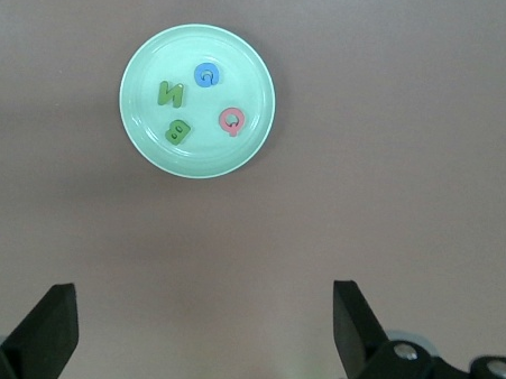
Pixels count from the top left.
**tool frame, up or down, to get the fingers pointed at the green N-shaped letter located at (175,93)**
Up

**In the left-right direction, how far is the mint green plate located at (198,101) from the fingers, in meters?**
Left by 0.032 m

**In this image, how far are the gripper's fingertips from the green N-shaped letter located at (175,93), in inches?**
16.8 in

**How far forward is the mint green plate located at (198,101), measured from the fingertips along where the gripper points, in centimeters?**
42.0 cm

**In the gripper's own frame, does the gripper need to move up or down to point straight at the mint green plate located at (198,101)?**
Up

